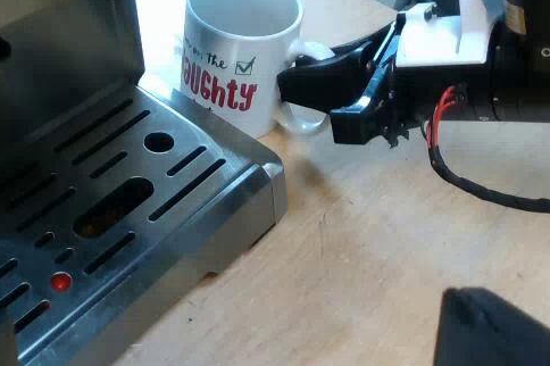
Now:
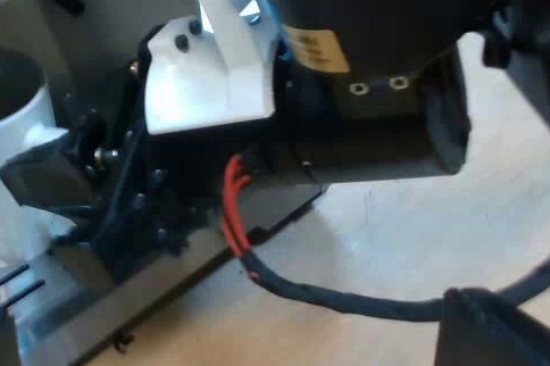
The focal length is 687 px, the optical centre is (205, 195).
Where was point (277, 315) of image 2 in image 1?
out of view
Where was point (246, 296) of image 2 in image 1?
[197, 350]
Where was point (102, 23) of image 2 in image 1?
[24, 36]
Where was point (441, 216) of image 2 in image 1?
[399, 243]
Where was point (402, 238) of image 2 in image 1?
[361, 271]
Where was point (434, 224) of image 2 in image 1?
[392, 253]
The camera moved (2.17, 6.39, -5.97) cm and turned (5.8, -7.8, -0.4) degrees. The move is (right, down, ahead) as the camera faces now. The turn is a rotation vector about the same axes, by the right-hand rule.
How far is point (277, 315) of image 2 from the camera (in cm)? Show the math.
Match in image 1: out of view, so can't triangulate
Depth by eye ~ 43.0 cm
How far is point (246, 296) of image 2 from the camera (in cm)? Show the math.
Match in image 1: (197, 350)
Lens distortion: small
With the camera's turn undone = (197, 350) rotated by (-5.8, 7.8, 0.4) degrees = (291, 427)
Shift in y = 427 - 296 = 131 px
Pixels from centre = 427 - 195 = 232 px
Depth = (focal length * move down - pixels from centre * move ahead) / shift = (687 * 6.39 - 232 * (-5.97)) / 131 = (4389.93 - (-1385.04)) / 131 = 5774.97 / 131 = 44.1 cm
